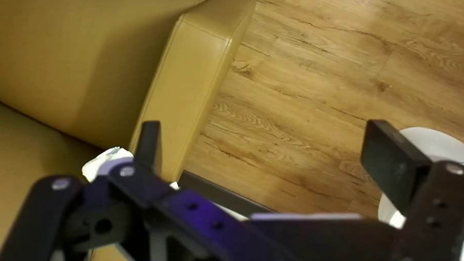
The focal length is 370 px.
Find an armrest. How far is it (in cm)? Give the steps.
Position in the image: (210, 28)
Opposite edges: (158, 66), (216, 92)
Size in pixels = sqrt((216 - 158)**2 + (92 - 66)**2) = 64 px
Real size ~ 11.1 cm
Depth = focal length * real size / size in pixels = 370 * 11.1 / 64 = 64.2 cm
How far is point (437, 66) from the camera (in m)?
1.20
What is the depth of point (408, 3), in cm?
115.0
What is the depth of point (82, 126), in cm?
101.5
